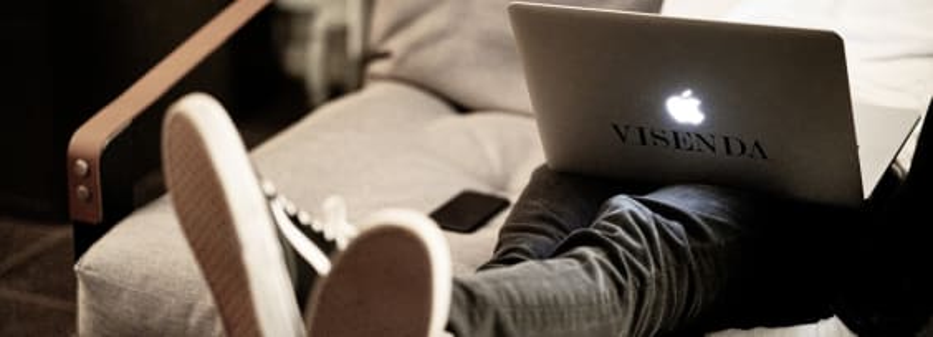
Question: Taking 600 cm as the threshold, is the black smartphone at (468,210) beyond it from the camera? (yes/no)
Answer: no

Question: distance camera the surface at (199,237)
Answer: about 194.2 cm

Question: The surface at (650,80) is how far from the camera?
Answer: about 217.1 cm

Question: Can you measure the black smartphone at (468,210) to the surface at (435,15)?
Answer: about 51.1 cm

